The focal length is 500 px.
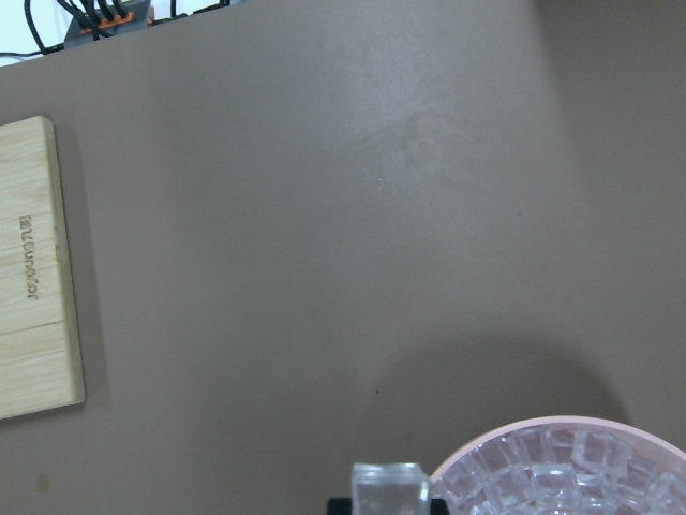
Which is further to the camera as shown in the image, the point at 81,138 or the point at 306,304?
the point at 81,138

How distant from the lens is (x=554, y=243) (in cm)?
37.5

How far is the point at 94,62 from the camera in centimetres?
43.9

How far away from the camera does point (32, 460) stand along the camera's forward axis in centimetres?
38.8

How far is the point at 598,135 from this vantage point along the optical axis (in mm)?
384

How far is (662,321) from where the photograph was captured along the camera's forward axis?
1.176 ft

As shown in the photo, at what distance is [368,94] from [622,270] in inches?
9.41

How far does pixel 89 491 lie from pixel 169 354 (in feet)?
0.392

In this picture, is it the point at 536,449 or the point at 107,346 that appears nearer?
the point at 536,449

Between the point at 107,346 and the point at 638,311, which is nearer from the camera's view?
the point at 638,311

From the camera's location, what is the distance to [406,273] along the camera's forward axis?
1.255 ft

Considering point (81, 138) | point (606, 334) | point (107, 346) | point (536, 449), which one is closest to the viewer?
point (536, 449)

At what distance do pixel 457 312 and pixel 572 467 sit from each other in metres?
0.125

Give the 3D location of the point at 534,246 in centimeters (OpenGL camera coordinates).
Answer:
(14.4, 0.7, -37.6)

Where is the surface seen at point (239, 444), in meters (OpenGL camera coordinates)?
(-0.079, -0.143, -0.375)

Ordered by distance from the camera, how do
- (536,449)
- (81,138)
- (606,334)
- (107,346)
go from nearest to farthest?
(536,449) → (606,334) → (107,346) → (81,138)

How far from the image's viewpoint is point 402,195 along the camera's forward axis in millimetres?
392

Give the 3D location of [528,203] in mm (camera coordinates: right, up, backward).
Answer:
(142, 40, -382)

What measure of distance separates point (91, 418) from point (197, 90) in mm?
282

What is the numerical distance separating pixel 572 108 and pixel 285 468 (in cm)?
35.4

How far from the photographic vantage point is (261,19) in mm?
430

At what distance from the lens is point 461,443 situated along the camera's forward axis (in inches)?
14.13

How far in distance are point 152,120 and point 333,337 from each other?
241 mm
